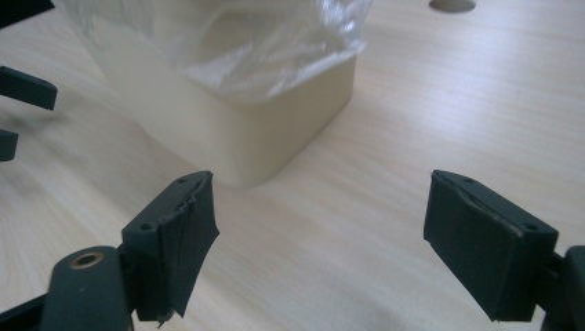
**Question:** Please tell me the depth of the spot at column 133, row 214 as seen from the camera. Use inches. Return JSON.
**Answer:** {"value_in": 7.8}

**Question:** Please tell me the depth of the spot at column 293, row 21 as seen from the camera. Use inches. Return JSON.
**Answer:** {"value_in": 5.3}

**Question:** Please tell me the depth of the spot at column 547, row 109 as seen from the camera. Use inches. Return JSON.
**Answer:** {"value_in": 8.7}

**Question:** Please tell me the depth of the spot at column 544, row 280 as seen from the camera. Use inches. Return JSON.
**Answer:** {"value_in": 2.5}

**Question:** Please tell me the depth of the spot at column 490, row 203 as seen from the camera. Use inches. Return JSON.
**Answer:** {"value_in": 2.9}

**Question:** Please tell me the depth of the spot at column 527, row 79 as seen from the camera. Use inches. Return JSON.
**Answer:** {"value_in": 9.7}

